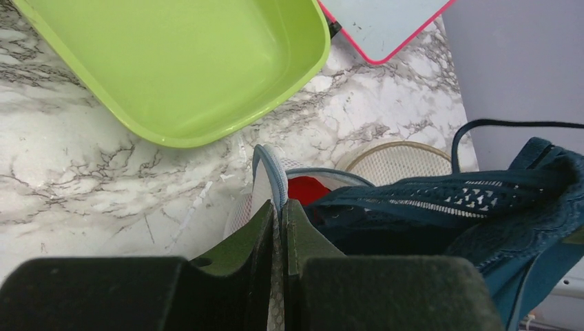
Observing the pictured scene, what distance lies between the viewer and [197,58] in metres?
0.352

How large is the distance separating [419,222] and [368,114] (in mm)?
375

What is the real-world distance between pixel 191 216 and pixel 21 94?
185 mm

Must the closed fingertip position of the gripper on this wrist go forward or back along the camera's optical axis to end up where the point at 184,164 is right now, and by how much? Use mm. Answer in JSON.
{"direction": "forward", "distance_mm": 179}

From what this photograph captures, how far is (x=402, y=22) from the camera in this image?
0.440 meters

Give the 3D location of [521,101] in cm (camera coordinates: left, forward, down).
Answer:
(-49.7, 64.7, -14.8)

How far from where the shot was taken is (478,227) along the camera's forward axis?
0.139 meters

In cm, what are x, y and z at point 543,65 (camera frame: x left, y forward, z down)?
(-51.0, 60.6, -21.4)

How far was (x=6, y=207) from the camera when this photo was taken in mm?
244

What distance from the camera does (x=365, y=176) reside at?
0.370 metres

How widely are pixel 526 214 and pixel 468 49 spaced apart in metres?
0.723

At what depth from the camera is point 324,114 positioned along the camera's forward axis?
1.485 feet

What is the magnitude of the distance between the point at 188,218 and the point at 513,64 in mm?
732

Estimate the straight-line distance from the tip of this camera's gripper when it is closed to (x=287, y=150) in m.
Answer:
0.261

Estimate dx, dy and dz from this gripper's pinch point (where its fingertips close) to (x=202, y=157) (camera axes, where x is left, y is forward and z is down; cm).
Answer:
(9.9, 19.1, -3.2)

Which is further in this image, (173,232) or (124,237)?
(173,232)

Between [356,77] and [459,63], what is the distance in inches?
15.18

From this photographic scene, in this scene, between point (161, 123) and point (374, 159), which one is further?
point (374, 159)

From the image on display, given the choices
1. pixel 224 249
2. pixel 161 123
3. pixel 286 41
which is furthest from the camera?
pixel 286 41

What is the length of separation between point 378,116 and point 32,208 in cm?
47.6

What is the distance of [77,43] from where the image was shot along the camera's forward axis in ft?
0.935

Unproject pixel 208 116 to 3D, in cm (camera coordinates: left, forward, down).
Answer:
(10.1, 34.8, -6.1)

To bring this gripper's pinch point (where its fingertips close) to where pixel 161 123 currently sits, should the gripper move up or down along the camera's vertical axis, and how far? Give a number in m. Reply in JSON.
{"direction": "up", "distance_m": 0.067}

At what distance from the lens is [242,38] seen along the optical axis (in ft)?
1.277

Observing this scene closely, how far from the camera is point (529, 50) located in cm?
62.0

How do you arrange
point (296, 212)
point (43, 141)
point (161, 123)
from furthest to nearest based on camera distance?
1. point (161, 123)
2. point (43, 141)
3. point (296, 212)

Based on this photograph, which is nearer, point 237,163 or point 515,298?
point 515,298
